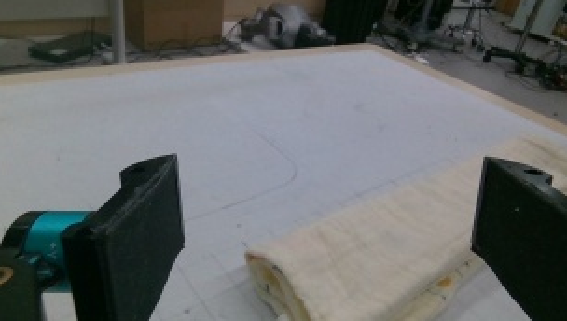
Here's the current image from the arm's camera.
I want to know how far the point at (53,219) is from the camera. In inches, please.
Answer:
3.2
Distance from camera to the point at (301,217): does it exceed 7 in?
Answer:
Yes.
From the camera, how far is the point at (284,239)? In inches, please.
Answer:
8.1
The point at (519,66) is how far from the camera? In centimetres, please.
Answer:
316.9
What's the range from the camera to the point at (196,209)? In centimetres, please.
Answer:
25.3
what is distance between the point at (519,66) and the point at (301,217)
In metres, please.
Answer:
3.541
